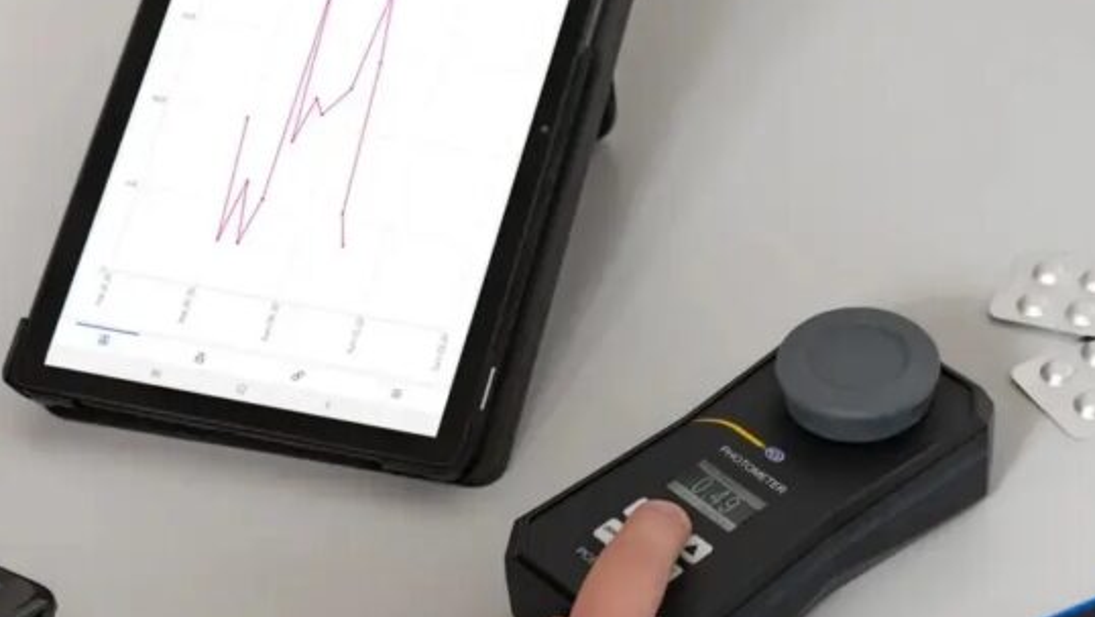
Are the camera and the handheld photometer device at 776,487 separated by more than 20 inches? Answer yes or no.
Answer:
Yes.
Checking: how far is the tablet from my camera right now?
Answer:
36.5 inches.
What is the true 3D distance from the handheld photometer device at 776,487 to the tablet at 338,121?
Answer:
7.6 inches.
Find the distance between the black tablet case at 536,241 and the camera.
Answer:
35.4 inches.
Under 80 inches from the camera, the gray round cap on device at 857,373? Answer yes or no.
Answer:
Yes.
Could you estimate how far the surface at 1073,284 is from the camera?
Answer:
35.8 inches.
I'd like the distance from the camera to the surface at 613,165.
Answer:
38.4 inches.
Please tell me the depth of the surface at 615,273 as seen from the camera.
Answer:
37.1 inches.
